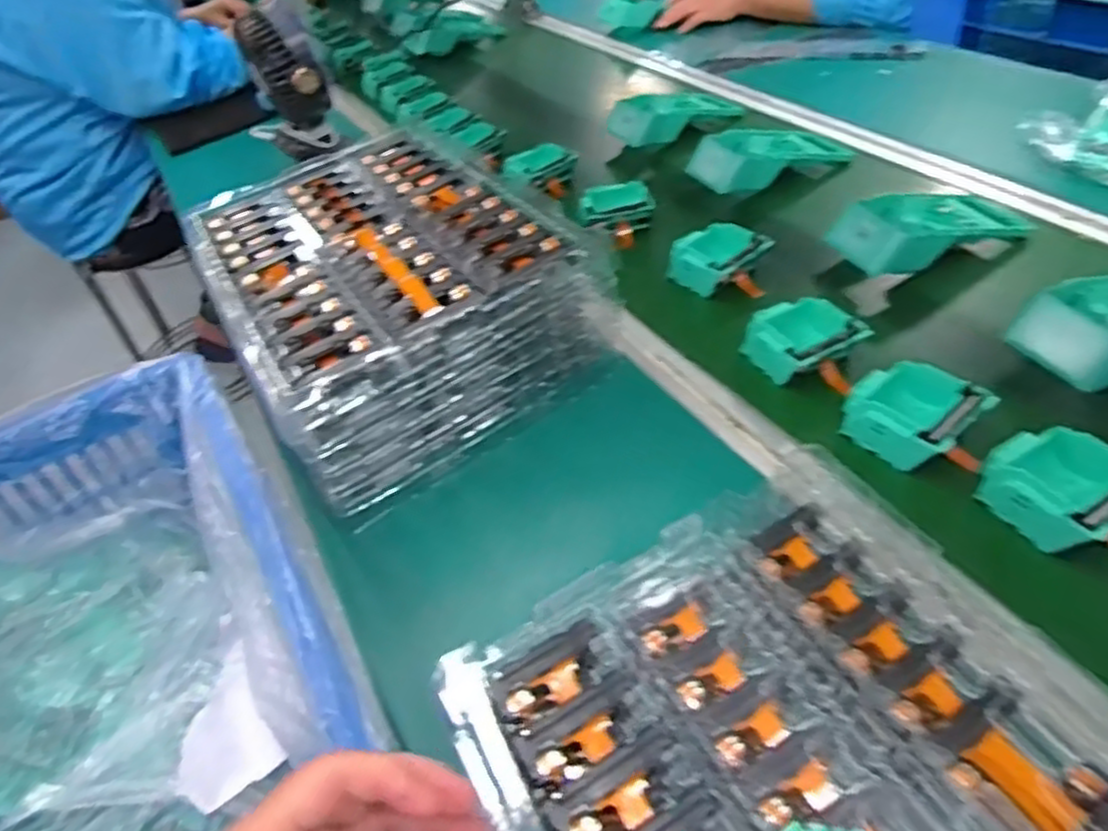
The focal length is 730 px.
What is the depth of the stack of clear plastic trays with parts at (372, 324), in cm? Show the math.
Edge pixels: (259, 402), (582, 233)
True span ≈ 34.4 cm
Span in the image = √((582 − 259)² + (402 − 233)²) = 365 px
Distance = focal length × true span ÷ span in the image = 730 × 34.4 ÷ 365 = 68.8 cm
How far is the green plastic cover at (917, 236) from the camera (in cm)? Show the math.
Edge pixels: (826, 241), (1031, 226)
True span ≈ 20.6 cm
Span in the image = √((1031 − 826)² + (241 − 226)²) = 206 px
Distance = focal length × true span ÷ span in the image = 730 × 20.6 ÷ 206 = 73.0 cm
